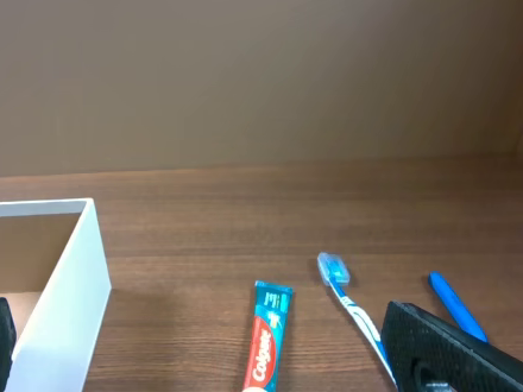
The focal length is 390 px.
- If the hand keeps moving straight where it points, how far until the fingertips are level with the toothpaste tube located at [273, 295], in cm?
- In the gripper's forward direction, the gap from the tips to the toothpaste tube located at [273, 295] measures 20.1 cm.
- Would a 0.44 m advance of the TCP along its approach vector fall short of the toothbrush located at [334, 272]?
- No.
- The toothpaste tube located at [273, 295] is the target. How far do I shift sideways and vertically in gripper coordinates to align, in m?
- To line the gripper up with the toothpaste tube located at [273, 295] in its own frame, it should move 0.058 m right and 0.170 m down.
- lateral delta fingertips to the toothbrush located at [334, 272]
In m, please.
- To line the gripper up with the toothbrush located at [334, 272], it needs to move 0.121 m right.
